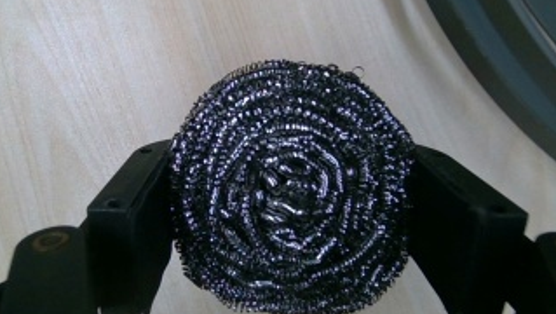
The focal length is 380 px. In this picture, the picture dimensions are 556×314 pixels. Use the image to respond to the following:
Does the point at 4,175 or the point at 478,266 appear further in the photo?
the point at 4,175

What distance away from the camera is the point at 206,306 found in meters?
0.16

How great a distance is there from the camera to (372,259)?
8.8 centimetres

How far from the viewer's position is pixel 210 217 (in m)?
0.08

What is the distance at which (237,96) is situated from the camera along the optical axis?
0.08 m

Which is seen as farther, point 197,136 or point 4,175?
point 4,175

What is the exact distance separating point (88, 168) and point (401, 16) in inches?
5.78

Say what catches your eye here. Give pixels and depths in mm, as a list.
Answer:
- round steel wool scourer (291, 185): 82 mm

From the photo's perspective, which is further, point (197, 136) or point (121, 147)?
point (121, 147)

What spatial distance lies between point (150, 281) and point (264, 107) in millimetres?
44

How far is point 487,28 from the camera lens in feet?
0.47

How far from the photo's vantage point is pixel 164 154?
0.09 metres

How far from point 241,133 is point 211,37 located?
0.289 ft

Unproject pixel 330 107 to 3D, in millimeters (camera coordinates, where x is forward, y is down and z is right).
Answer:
(82, -11, 11)

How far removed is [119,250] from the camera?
0.220ft

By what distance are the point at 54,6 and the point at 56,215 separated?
0.289 feet

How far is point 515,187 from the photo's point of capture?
0.17 metres

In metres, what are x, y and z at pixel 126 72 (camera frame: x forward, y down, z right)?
(0.153, -0.035, -0.064)
